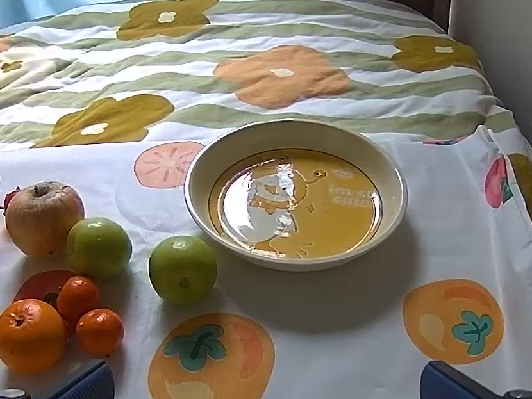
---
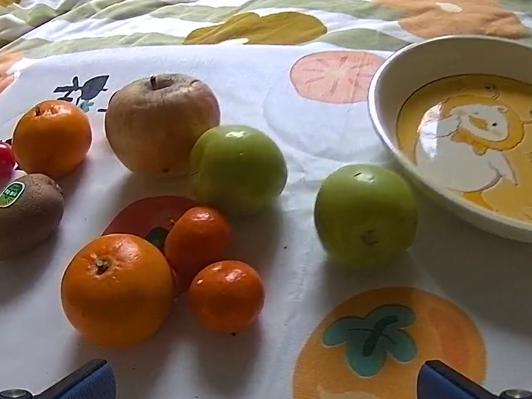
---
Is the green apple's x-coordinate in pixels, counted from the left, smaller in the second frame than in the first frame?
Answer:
No.
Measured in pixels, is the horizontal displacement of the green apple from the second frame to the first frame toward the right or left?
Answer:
Left.
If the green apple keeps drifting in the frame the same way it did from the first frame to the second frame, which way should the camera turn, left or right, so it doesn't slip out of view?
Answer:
Right.
